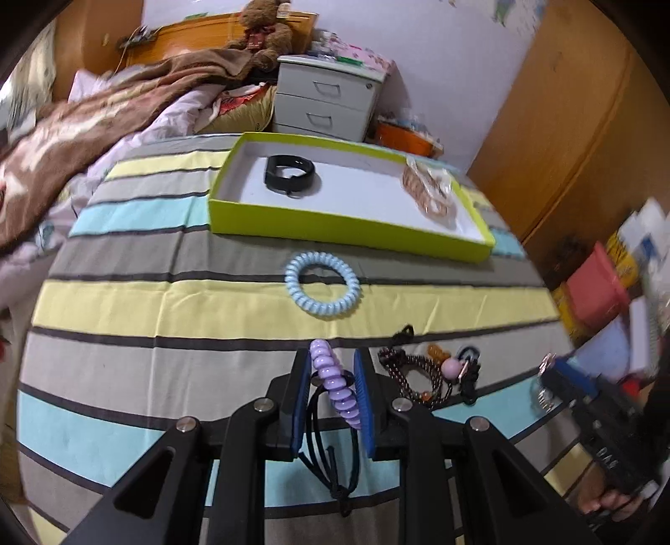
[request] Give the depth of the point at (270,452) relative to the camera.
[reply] Around 63 millimetres
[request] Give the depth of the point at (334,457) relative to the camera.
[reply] Around 123 millimetres
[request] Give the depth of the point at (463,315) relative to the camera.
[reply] Around 204 millimetres
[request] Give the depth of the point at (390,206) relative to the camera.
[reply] Around 268 millimetres
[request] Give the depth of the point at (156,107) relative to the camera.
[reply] Around 446 millimetres
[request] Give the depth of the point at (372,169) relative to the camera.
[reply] Around 307 millimetres
